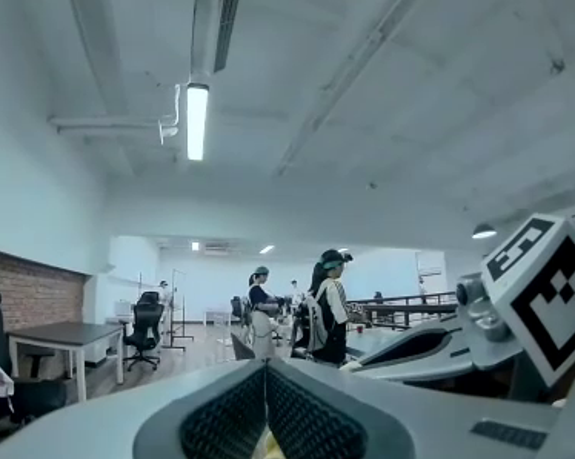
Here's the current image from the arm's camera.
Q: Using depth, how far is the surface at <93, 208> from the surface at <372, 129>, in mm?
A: It comes to 4297 mm.
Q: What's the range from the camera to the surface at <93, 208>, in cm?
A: It's about 264 cm away.
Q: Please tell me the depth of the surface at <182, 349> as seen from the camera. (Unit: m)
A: It's about 4.08 m away.
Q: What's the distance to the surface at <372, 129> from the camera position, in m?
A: About 3.40 m from the camera.
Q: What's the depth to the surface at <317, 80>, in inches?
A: The surface at <317, 80> sits about 94 in away.
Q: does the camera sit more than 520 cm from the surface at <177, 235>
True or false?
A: false
